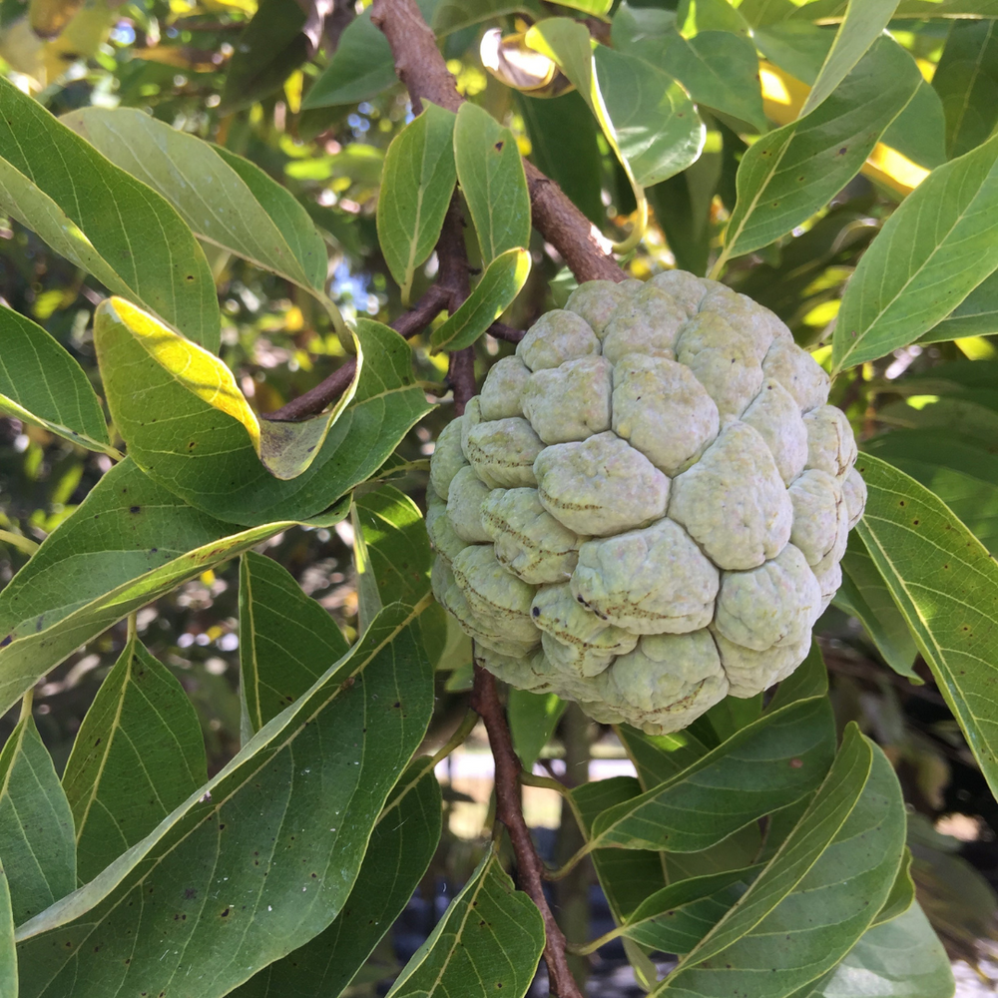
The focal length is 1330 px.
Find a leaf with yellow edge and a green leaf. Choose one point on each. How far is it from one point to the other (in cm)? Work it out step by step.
Leaf with yellow edge: at (222, 387), depth ≈ 24.3 cm
Green leaf: at (229, 432), depth ≈ 26.2 cm
Gap in the image plane ≈ 0.8 cm
Depth gap = 26.2 − 24.3 = 1.9 cm
Distance = √(gap in the image plane² + depth gap²) = √(0.8² + 1.9²) = 2.1 cm
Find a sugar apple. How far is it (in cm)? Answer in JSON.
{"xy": [647, 502], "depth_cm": 24.9}
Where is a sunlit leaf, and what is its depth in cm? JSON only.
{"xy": [131, 759], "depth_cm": 30.2}
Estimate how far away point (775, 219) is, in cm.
32.5
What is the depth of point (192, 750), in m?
0.31
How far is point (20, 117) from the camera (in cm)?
26.8
